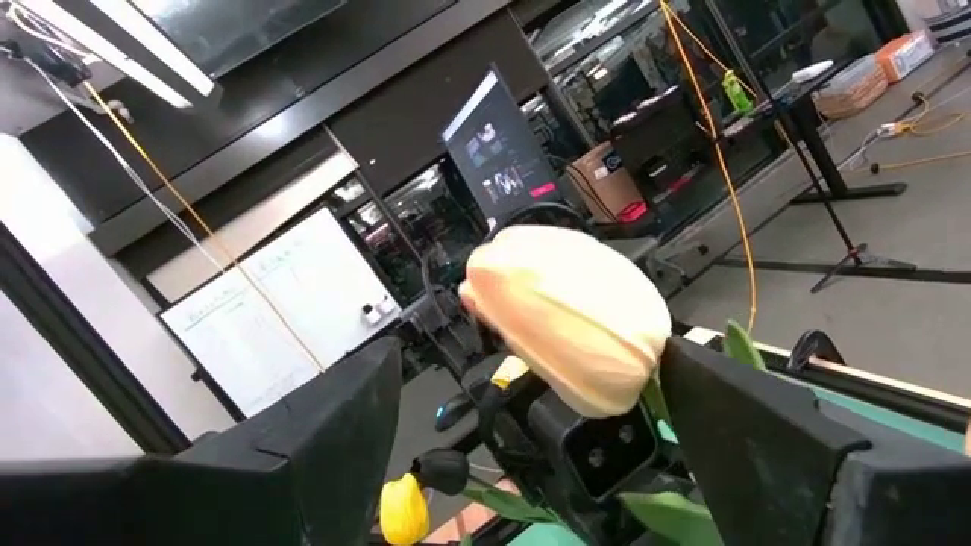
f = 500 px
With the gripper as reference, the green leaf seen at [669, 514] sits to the right.
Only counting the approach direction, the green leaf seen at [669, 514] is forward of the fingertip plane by 58 mm.
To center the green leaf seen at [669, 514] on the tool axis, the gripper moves 61 mm right and 108 mm down.
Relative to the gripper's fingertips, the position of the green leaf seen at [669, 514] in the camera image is lower.
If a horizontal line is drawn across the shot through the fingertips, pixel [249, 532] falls below it.
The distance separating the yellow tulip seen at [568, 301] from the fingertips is 15 mm.
